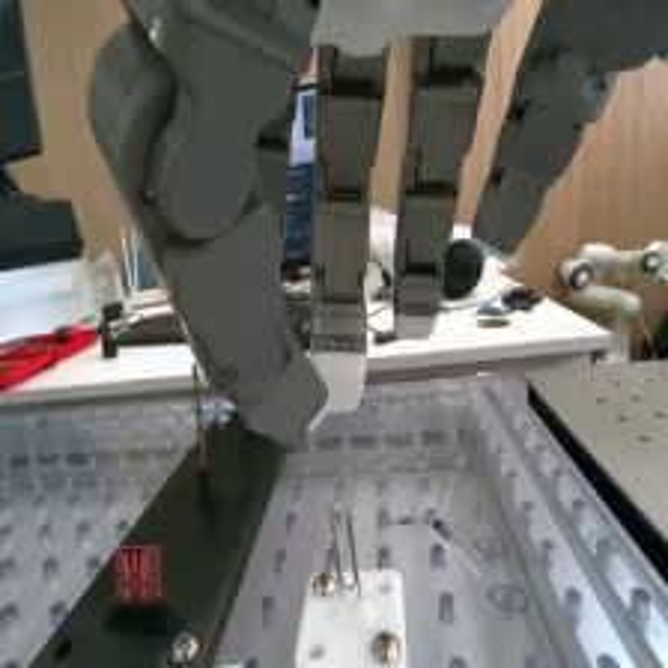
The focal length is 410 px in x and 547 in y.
Tell which is farther away: the spot at (627, 630) or the spot at (305, 535).
Answer:
The spot at (305, 535)
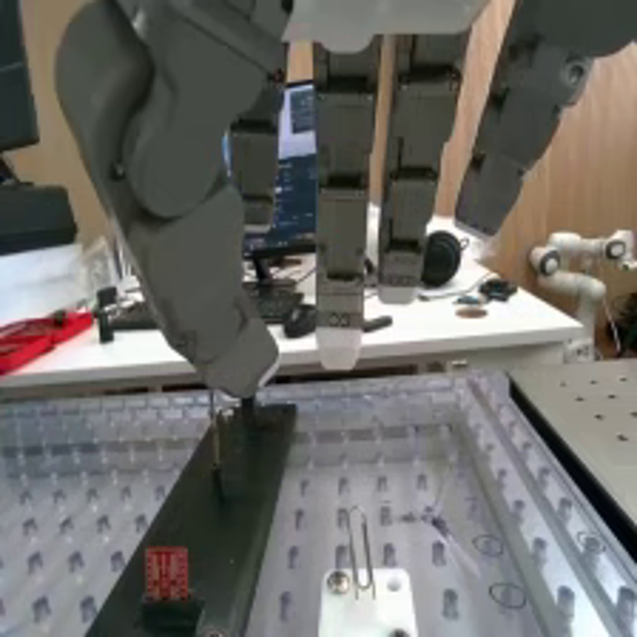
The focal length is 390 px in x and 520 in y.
Tell which is farther away: the spot at (513, 439) or the spot at (618, 243).
Answer:
The spot at (618, 243)
